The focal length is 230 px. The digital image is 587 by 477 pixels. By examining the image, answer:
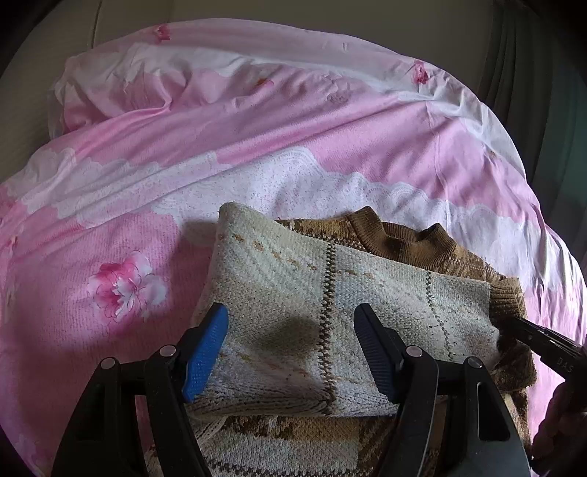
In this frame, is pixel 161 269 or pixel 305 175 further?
pixel 305 175

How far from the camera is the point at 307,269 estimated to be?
0.509ft

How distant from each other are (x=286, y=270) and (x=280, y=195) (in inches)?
4.30

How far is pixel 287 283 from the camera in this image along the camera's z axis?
14.2 cm

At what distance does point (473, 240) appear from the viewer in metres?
0.238

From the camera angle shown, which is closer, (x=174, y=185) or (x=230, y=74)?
(x=174, y=185)

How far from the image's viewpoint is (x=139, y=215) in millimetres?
179

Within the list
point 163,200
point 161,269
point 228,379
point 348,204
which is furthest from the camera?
point 348,204

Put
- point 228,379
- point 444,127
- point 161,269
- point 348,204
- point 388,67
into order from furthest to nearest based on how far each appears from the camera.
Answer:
point 388,67, point 444,127, point 348,204, point 161,269, point 228,379

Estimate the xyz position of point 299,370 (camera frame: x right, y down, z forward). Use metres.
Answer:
(0.004, 0.062, 0.103)

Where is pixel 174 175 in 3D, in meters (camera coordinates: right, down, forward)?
(-0.127, -0.080, 0.214)

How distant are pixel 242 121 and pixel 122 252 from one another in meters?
0.249

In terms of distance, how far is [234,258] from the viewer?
0.138m

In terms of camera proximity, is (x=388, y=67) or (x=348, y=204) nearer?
(x=348, y=204)

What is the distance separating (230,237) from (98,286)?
118mm

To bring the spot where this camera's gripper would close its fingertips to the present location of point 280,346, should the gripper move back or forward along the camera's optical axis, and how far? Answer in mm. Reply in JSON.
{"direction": "back", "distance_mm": 19}

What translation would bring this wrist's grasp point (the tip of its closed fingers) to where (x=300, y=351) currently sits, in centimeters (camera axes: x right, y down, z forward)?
(0.6, 2.1, -1.8)

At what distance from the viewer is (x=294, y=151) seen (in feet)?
0.806

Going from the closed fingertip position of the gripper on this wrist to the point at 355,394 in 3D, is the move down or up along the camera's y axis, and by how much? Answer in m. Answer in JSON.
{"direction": "down", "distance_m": 0.040}

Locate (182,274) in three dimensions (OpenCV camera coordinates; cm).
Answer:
(-8.5, 2.0, 16.1)

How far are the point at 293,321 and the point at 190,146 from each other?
0.864 ft

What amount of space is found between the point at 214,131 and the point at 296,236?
0.225 m

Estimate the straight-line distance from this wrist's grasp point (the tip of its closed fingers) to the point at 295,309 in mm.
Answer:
4

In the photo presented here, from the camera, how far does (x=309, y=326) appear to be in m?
0.125

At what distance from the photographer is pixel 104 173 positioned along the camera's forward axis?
0.222 metres

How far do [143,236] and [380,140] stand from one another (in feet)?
1.078

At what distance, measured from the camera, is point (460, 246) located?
21.8cm
